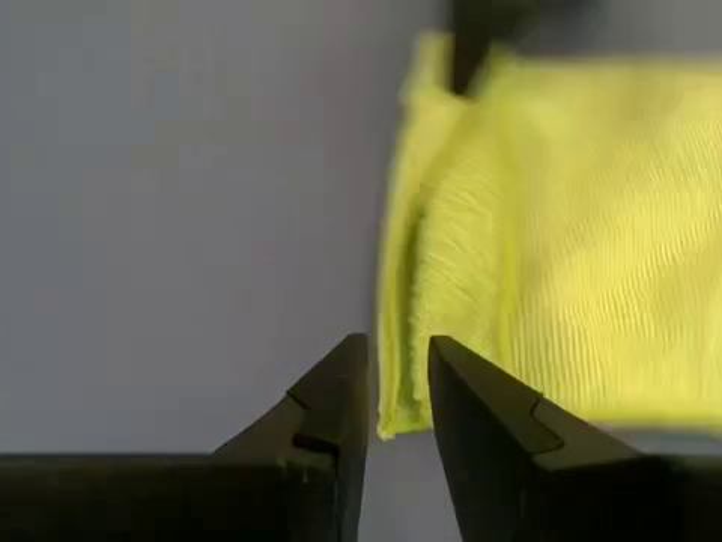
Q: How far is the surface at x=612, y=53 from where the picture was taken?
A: 9.0 inches
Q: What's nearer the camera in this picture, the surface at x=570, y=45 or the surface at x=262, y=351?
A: the surface at x=262, y=351
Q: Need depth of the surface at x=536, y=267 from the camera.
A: 7.1 inches
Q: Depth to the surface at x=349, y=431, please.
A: 2.6 inches
